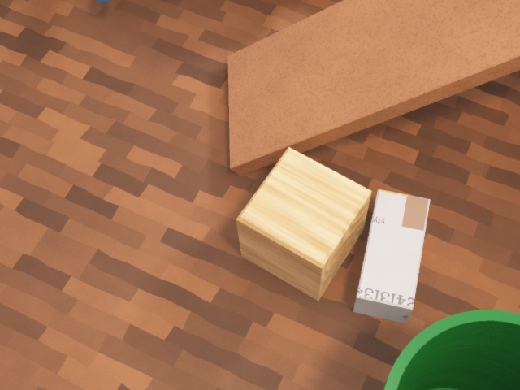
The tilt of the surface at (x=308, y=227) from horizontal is 0 degrees.
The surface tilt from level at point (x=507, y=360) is 88 degrees.
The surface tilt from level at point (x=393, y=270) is 0 degrees.
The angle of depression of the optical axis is 62 degrees.
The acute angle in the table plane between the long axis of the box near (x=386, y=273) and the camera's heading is 18 degrees.
